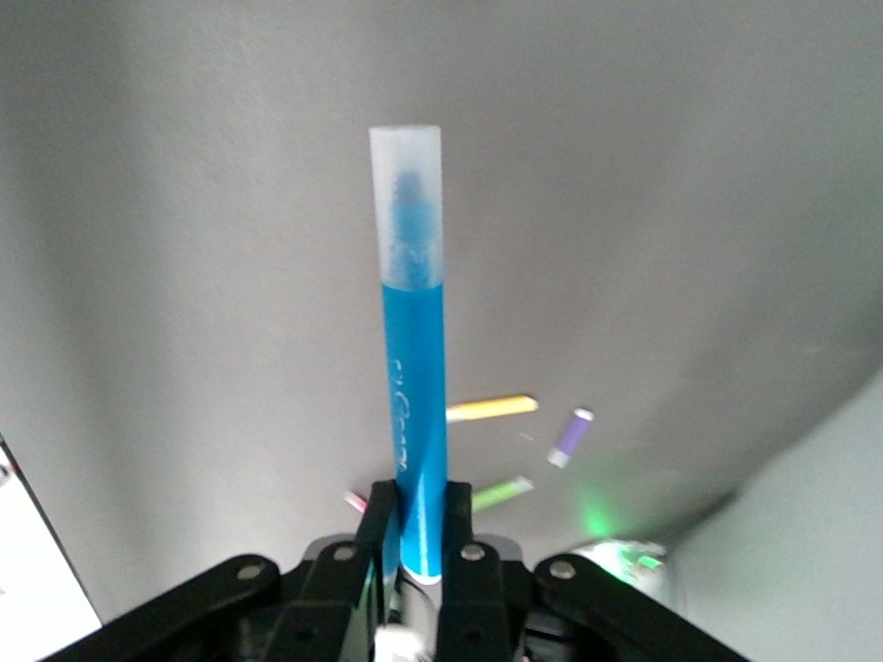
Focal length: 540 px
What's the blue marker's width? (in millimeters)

roughly 14 millimeters

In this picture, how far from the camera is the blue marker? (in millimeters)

It's 111 millimeters away.

